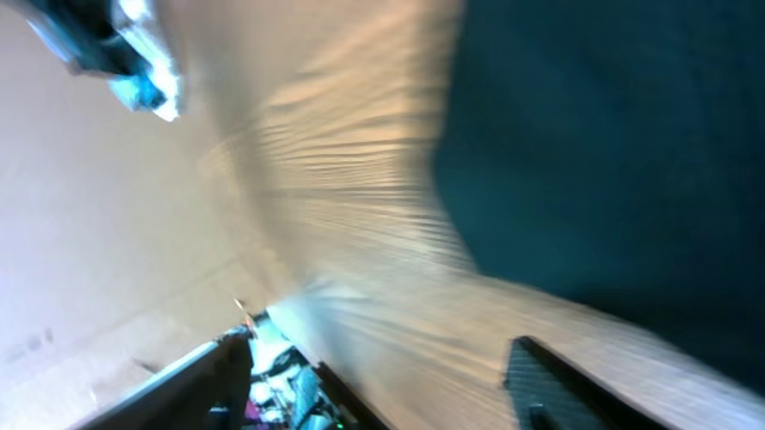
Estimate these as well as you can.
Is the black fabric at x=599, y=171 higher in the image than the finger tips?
yes
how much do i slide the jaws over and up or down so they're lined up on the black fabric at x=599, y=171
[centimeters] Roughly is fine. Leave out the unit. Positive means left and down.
-6, -4
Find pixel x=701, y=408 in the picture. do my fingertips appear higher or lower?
higher
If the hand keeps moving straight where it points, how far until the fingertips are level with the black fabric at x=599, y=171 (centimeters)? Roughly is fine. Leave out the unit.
3
